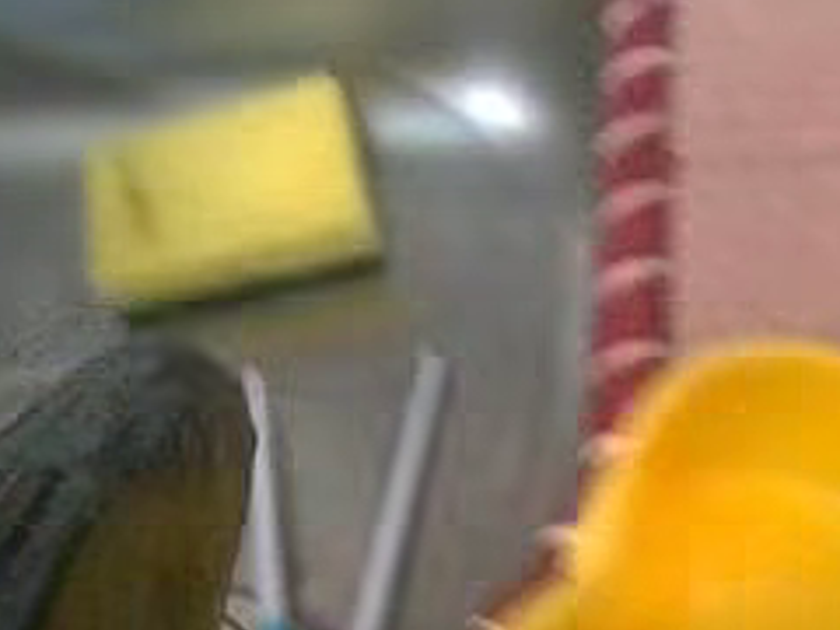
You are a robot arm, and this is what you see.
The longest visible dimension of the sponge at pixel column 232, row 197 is 0.096m.
